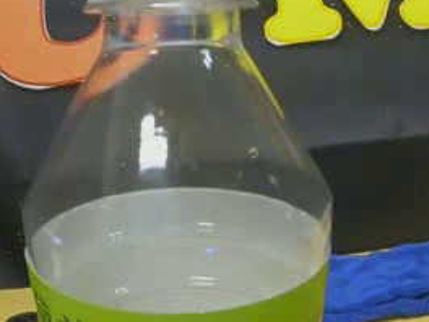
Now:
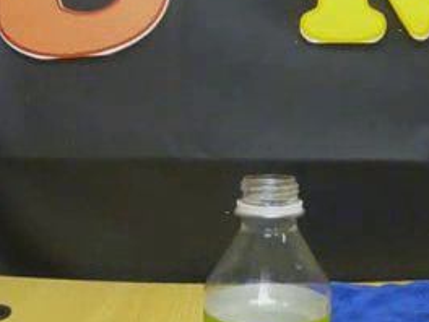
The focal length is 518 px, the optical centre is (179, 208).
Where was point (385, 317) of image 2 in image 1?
[370, 281]
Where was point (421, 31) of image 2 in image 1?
[374, 22]
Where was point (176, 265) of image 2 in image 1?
hidden
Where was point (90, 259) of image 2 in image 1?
hidden
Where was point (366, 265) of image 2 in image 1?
[353, 238]
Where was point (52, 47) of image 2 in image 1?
[45, 77]
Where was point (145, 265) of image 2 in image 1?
hidden
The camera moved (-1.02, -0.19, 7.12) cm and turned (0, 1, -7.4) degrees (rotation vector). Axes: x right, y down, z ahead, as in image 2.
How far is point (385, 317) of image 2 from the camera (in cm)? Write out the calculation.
Match in image 1: (370, 281)
Lens distortion: too large to triangulate
Depth ≈ 44.5 cm
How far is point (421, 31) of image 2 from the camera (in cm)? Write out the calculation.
Match in image 1: (374, 22)
Lens distortion: too large to triangulate
Depth ≈ 52.8 cm
